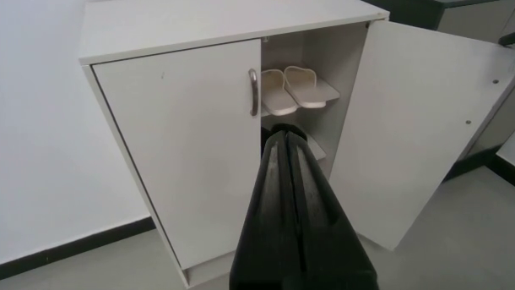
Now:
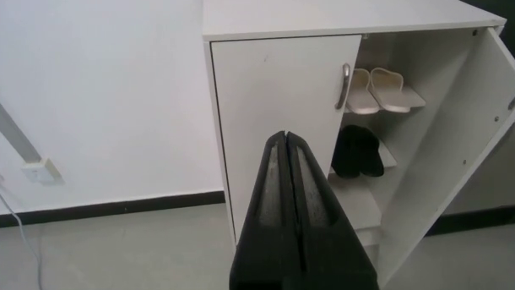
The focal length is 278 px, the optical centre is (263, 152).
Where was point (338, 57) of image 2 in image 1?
[241, 64]
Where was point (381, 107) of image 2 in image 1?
[298, 105]
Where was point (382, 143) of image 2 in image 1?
[310, 137]
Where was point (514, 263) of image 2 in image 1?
[439, 222]
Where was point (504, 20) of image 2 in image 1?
[388, 13]
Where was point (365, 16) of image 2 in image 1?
[262, 19]
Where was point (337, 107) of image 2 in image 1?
[252, 114]
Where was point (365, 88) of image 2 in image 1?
[281, 87]
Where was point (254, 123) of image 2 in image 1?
[167, 143]
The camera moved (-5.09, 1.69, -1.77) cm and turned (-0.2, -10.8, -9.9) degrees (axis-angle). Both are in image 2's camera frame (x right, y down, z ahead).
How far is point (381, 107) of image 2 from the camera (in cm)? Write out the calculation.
Match in image 1: (298, 105)
Lens distortion: small
Without the rotation = (298, 105) rotated by (0.2, 10.8, 9.9) degrees = (361, 114)
Disparity in x = 361 - 381 = -20 px
Pixels from centre = 361 - 263 = 98 px
Depth = (focal length * move right - pixels from centre * move ahead) / disparity = (278 * (-5.09) - 98 * (-1.77)) / (-20) = (-1415.02 - (-173.46)) / (-20) = -1241.56 / (-20) = 62.1 cm
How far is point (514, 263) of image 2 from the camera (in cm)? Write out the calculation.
Match in image 1: (439, 222)
Lens distortion: small
Without the rotation = (439, 222) rotated by (0.2, 10.8, 9.9) degrees = (505, 270)
Disparity in x = 505 - 514 = -9 px, too small to triangulate
Depth by eye ≈ 96.3 cm
